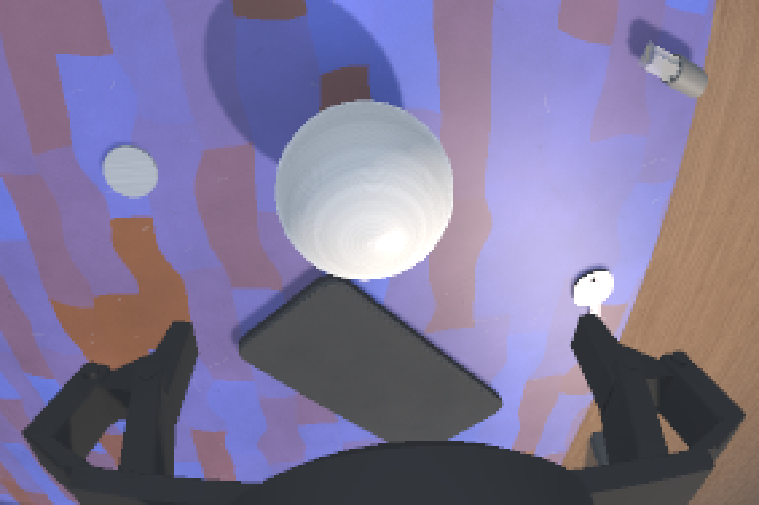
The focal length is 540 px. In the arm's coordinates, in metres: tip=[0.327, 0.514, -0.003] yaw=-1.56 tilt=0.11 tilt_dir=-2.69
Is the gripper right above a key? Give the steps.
Key: at (594, 288)
Spot straight below the gripper: (376, 247)
Error right in the picture ≈ 0.128 m
Error up in the picture ≈ -0.082 m
Picture right, in the arm's axes = (cos(yaw), sin(yaw)) = (cos(-1.56), sin(-1.56)) = (0.011, -1.000)
Picture up, in the arm's axes = (-sin(yaw), cos(yaw)) = (1.000, 0.011)
Move = error right × picture right + error up × picture up = 0.128 × (0.011, -1.000) + (-0.082) × (1.000, 0.011) = (-0.081, -0.129) m
Target = tip + move = (0.327, 0.514) + (-0.081, -0.129) = (0.246, 0.385) m
Length of the move = √((-0.081)² + (-0.129)²) = 0.152 m
Lined up (within 0.02 m)? 0.152 ≥ 0.02, so no
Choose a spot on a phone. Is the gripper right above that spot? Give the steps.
Phone: at (366, 363)
Spot straight below the gripper: (376, 247)
Error right in the picture ≈ 0.003 m
Error up in the picture ≈ -0.124 m
Picture right, in the arm's axes = (cos(yaw), sin(yaw)) = (cos(-1.56), sin(-1.56)) = (0.011, -1.000)
Picture up, in the arm's axes = (-sin(yaw), cos(yaw)) = (1.000, 0.011)
Move = error right × picture right + error up × picture up = 0.003 × (0.011, -1.000) + (-0.124) × (1.000, 0.011) = (-0.124, -0.004) m
Target = tip + move = (0.327, 0.514) + (-0.124, -0.004) = (0.203, 0.510) m
Length of the move = √((-0.124)² + (-0.004)²) = 0.124 m
Lined up (within 0.02 m)? 0.124 ≥ 0.02, so no
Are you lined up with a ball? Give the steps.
Ball: at (363, 189)
Spot straight below the gripper: (376, 247)
Error right in the picture ≈ -0.004 m
Error up in the picture ≈ 0.018 m
Picture right, in the arm's axes = (cos(yaw), sin(yaw)) = (cos(-1.56), sin(-1.56)) = (0.011, -1.000)
Picture up, in the arm's axes = (-sin(yaw), cos(yaw)) = (1.000, 0.011)
Move = error right × picture right + error up × picture up = -0.004 × (0.011, -1.000) + 0.018 × (1.000, 0.011) = (0.018, 0.004) m
Target = tip + move = (0.327, 0.514) + (0.018, 0.004) = (0.345, 0.518) m
Length of the move = √(0.018² + 0.004²) = 0.018 m
Lined up (within 0.02 m)? 0.018 < 0.02, so yes
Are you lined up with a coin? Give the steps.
Coin: at (130, 170)
Spot straight below the gripper: (376, 247)
Error right in the picture ≈ -0.101 m
Error up in the picture ≈ -0.003 m
Picture right, in the arm's axes = (cos(yaw), sin(yaw)) = (cos(-1.56), sin(-1.56)) = (0.011, -1.000)
Picture up, in the arm's axes = (-sin(yaw), cos(yaw)) = (1.000, 0.011)
Move = error right × picture right + error up × picture up = -0.101 × (0.011, -1.000) + (-0.003) × (1.000, 0.011) = (-0.004, 0.101) m
Target = tip + move = (0.327, 0.514) + (-0.004, 0.101) = (0.323, 0.615) m
Length of the move = √((-0.004)² + 0.101²) = 0.101 m
Lined up (within 0.02 m)? 0.101 ≥ 0.02, so no
